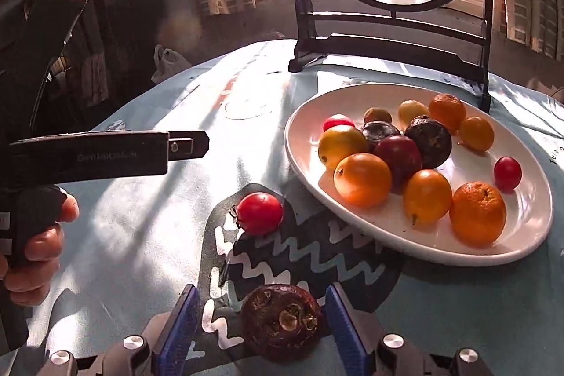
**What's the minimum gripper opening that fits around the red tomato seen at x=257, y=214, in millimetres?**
~33 millimetres

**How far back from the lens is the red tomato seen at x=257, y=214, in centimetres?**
~18.5 centimetres

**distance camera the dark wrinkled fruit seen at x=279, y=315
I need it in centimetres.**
~13.2 centimetres

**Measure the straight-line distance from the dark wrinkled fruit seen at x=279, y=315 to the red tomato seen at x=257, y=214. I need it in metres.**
~0.076 metres

